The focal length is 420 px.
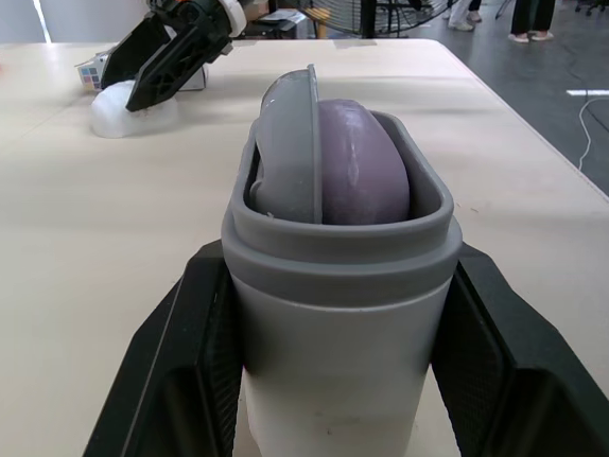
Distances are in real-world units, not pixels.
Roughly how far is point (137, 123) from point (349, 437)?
28.0 cm

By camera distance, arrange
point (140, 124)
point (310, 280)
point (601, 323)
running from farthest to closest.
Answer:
point (140, 124) → point (601, 323) → point (310, 280)

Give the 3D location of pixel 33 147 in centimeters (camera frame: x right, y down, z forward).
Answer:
(-18.7, -5.6, 27.8)

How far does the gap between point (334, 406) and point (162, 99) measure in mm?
285

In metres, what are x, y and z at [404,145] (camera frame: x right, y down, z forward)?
(0.021, -0.017, 0.085)

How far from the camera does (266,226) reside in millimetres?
62

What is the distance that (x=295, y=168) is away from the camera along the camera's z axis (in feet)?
0.227

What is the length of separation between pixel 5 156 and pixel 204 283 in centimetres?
27.5

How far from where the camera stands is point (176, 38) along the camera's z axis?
0.290 m

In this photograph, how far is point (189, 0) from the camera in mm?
284

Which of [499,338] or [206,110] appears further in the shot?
[206,110]

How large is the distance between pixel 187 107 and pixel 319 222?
30.2 cm

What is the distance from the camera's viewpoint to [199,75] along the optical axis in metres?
0.373

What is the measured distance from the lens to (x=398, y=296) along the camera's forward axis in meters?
0.064

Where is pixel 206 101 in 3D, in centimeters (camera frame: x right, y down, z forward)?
(-8.3, -10.8, 34.7)

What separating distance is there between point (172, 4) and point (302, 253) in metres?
0.295

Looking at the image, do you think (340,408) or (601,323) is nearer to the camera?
(340,408)

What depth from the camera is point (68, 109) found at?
343 millimetres

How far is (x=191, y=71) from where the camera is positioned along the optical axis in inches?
12.01

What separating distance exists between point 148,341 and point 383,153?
0.167 ft

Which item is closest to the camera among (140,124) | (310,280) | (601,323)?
(310,280)

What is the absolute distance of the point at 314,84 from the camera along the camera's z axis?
0.258ft

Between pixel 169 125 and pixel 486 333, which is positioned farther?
pixel 169 125
